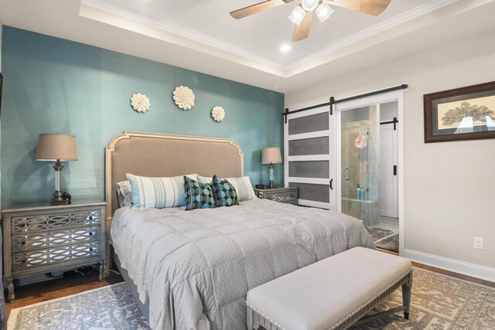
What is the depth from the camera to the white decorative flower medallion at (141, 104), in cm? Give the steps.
Opposite edges: (130, 102), (150, 102)
Physical span parallel to the image plane: about 26.8 cm
Span in pixels = 150 - 130 = 20 px
Focal length: about 260 px
Distance from the camera = focal length * physical span / span in pixels = 260 * 26.8 / 20 = 348.4 cm
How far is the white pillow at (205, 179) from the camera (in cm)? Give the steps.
Opposite edges: (197, 178), (212, 180)
Physical span parallel to the image plane: about 19.1 cm
Span in pixels = sqrt((212 - 197)^2 + (180 - 178)^2) = 15 px
Distance from the camera = focal length * physical span / span in pixels = 260 * 19.1 / 15 = 331.1 cm
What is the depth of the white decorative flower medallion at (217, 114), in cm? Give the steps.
Opposite edges: (218, 105), (218, 122)
Physical span parallel to the image plane: about 26.4 cm
Span in pixels = 122 - 105 = 17 px
Distance from the camera = focal length * physical span / span in pixels = 260 * 26.4 / 17 = 403.8 cm
